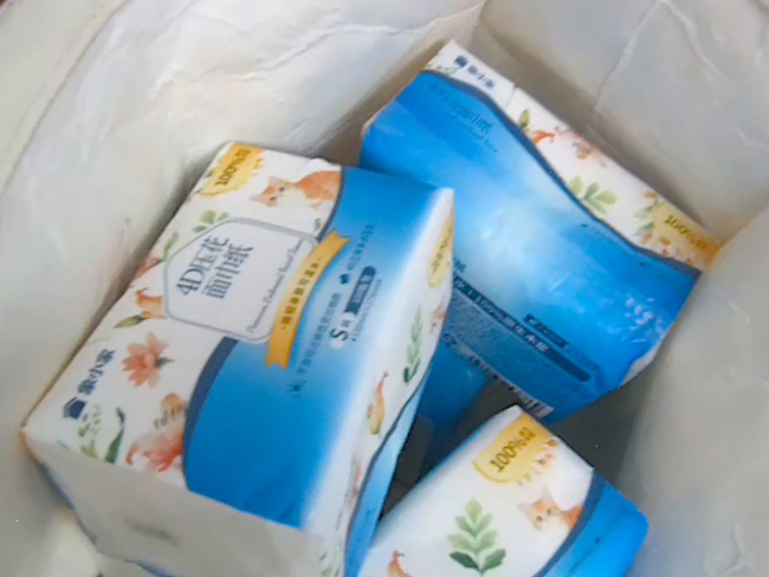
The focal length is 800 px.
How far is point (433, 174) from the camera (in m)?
0.311
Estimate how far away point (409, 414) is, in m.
0.280
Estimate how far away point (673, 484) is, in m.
0.278
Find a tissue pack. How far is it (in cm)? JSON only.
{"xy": [217, 429], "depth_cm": 21.5}
